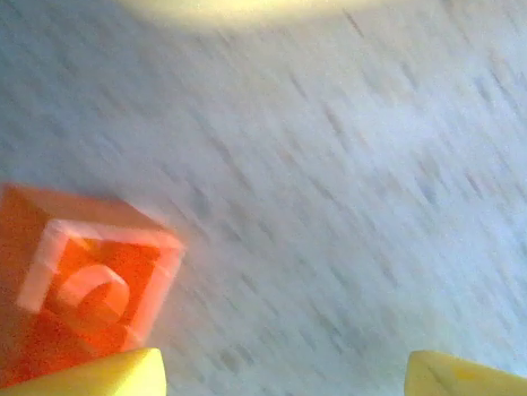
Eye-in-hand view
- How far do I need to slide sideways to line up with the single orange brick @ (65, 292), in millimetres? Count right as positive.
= -43
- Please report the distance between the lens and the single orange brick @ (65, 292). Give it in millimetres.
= 86
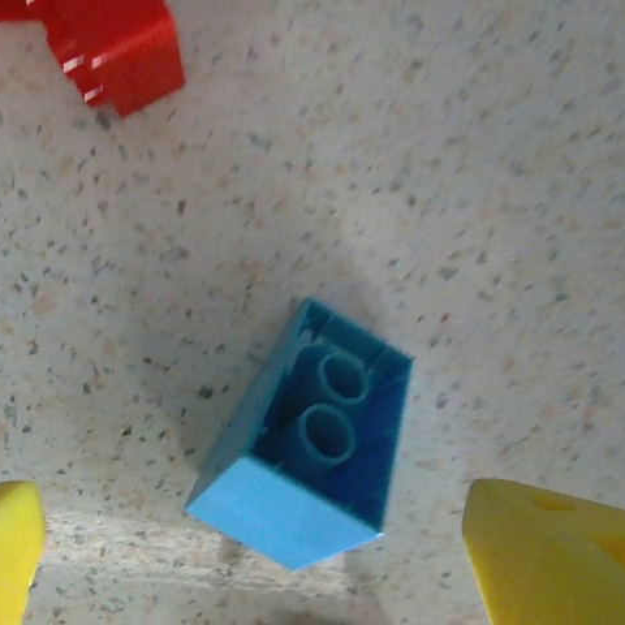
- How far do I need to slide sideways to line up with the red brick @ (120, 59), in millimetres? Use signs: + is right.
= -27
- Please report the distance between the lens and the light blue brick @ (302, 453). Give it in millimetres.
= 103
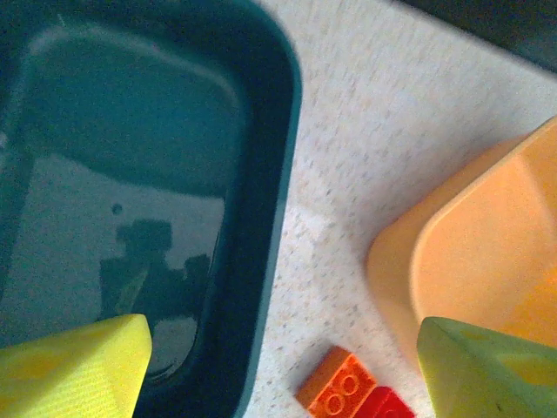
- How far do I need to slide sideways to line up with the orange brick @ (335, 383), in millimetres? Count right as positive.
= +36
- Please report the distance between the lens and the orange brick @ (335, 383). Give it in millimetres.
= 229
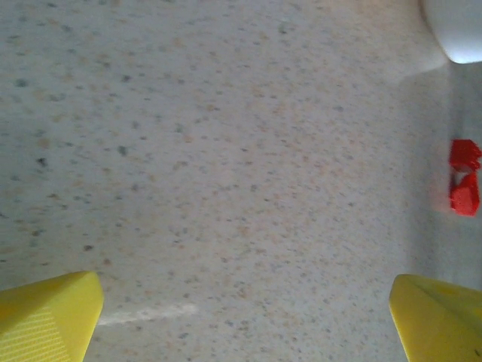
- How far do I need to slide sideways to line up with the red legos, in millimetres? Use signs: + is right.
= +276
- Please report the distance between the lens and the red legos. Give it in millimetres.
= 365
